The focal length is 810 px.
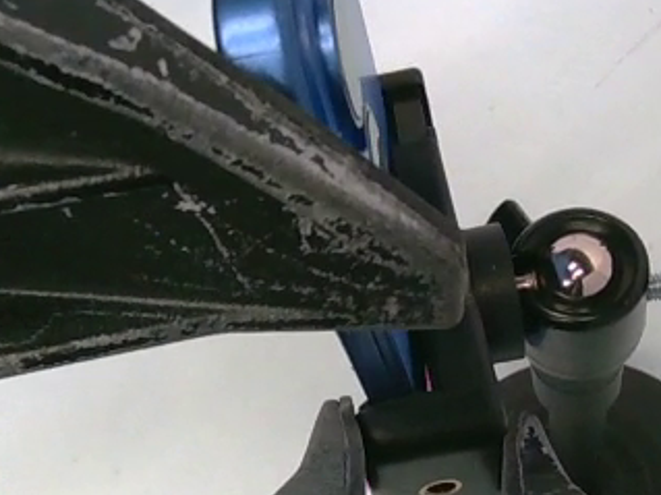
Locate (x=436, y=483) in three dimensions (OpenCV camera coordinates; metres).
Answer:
(0.013, 0.030, 0.101)

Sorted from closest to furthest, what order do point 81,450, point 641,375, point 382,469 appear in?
point 382,469
point 641,375
point 81,450

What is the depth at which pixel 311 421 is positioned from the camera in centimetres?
34.6

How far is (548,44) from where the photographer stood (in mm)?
425

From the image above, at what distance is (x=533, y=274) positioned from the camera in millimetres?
154

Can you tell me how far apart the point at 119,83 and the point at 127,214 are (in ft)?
0.055

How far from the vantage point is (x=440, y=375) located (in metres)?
0.127

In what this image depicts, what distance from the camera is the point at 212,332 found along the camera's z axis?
0.334 feet

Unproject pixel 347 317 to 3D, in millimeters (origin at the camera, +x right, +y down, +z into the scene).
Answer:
(2, 8, 97)

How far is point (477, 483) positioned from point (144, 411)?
296 mm

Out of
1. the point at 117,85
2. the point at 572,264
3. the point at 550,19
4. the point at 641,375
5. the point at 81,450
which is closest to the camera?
the point at 117,85

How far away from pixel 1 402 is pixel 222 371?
111 millimetres

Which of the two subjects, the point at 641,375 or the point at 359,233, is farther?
the point at 641,375

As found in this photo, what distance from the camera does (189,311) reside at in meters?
0.099

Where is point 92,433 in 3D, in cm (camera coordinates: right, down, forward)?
(-10.6, 8.5, 37.6)

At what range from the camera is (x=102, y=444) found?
371mm

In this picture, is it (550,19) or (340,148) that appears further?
(550,19)

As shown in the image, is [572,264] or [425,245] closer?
[425,245]

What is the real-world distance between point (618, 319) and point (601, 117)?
26.4 centimetres

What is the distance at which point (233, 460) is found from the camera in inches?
13.67

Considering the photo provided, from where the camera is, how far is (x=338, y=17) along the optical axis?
105mm

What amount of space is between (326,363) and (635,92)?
0.201 metres

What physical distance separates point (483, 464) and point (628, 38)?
360 millimetres
